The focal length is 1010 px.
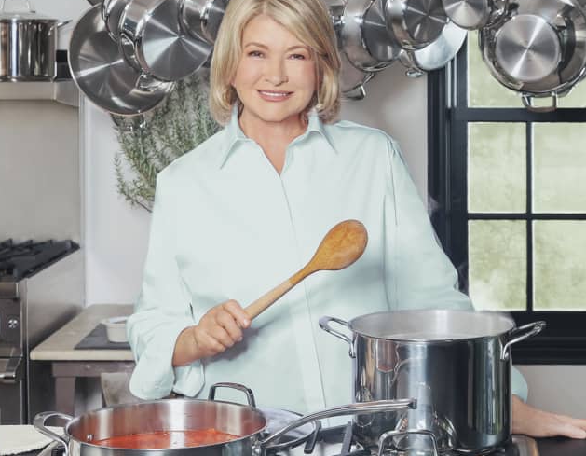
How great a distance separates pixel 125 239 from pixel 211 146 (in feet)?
4.94

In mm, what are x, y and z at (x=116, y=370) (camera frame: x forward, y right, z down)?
(2673, -467, 378)

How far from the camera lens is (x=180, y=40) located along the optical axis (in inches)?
101

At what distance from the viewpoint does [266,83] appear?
5.52 ft

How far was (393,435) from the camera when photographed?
1.10m

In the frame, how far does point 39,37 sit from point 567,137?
66.7 inches

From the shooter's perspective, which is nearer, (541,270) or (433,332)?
(433,332)

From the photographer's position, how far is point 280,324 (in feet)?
5.64

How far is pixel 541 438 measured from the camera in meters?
1.44

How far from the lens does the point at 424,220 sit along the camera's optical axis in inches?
69.5

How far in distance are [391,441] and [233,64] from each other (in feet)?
2.56

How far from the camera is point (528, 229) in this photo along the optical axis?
330 cm

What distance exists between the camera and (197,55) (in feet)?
8.42

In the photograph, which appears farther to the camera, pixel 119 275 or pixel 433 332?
pixel 119 275

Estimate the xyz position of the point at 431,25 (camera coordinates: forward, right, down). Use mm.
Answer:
(2416, 334, -487)

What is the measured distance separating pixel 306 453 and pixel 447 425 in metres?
0.19

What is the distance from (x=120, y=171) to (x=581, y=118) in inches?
58.8

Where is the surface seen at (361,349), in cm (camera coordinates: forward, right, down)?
(121, 8, 15)

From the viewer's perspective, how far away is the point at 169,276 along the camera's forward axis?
1735 mm

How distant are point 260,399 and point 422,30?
43.4 inches

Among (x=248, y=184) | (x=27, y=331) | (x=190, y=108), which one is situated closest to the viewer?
(x=248, y=184)

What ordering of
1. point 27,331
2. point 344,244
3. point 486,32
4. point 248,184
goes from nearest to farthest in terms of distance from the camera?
point 344,244, point 248,184, point 486,32, point 27,331

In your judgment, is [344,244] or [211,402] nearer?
[211,402]
